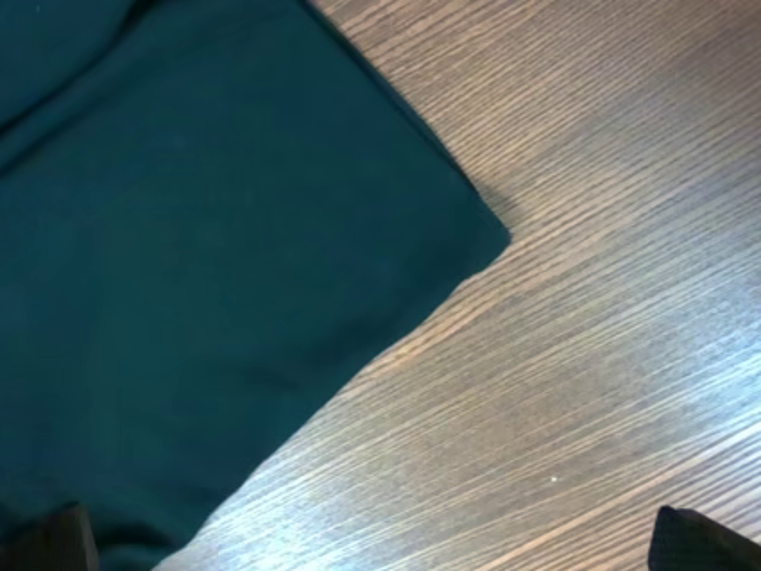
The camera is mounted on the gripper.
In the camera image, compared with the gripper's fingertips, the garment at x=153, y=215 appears higher.
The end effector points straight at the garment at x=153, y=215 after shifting 108 mm left and 4 mm up.
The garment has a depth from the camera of 267 mm.
